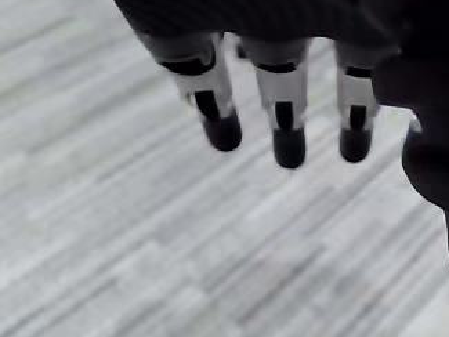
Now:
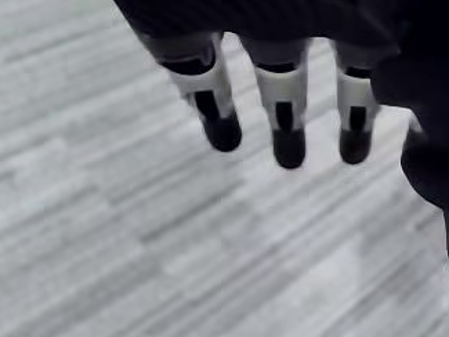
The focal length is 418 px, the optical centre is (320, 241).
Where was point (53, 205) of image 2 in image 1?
[153, 303]
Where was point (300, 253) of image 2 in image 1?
[395, 309]
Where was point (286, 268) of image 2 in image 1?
[383, 327]
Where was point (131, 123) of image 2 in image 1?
[211, 213]
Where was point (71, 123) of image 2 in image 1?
[159, 224]
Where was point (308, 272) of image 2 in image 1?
[408, 328]
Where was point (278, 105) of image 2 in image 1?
on the gripper
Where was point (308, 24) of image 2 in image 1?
on the gripper
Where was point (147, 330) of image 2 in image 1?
out of view
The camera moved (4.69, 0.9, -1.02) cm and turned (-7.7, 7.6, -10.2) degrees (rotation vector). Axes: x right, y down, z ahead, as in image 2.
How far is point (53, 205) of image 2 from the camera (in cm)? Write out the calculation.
In image 1: (153, 303)
Lens distortion: small
With the camera's turn undone = (153, 303) rotated by (7.7, -7.6, 10.2) degrees = (82, 211)
Parallax in x = 82 - 53 = 29 px
Pixels from centre = 82 - 320 = -238 px
Depth = (focal length · move right - pixels from centre · move ahead) / parallax = (418 · 4.69 - (-238) · (-1.02)) / 29 = (1960.42 - 242.76) / 29 = 1717.66 / 29 = 59.2 cm
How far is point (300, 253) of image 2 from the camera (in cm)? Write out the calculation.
In image 1: (395, 309)
Lens distortion: small
With the camera's turn undone = (395, 309) rotated by (7.7, -7.6, 10.2) degrees = (330, 259)
Parallax in x = 330 - 300 = 30 px
Pixels from centre = 330 - 320 = 10 px
Depth = (focal length · move right - pixels from centre · move ahead) / parallax = (418 · 4.69 - 10 · (-1.02)) / 30 = (1960.42 - (-10.2)) / 30 = 1970.62 / 30 = 65.7 cm
